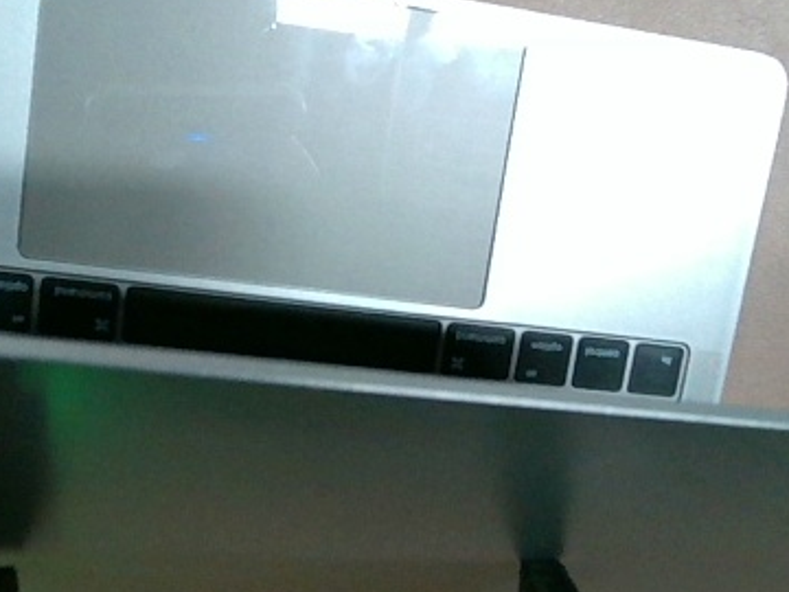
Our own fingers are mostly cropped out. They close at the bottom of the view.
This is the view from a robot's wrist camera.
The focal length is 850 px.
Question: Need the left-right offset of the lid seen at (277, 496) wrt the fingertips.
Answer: right 0.3 centimetres

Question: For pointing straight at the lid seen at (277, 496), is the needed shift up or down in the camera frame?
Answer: up

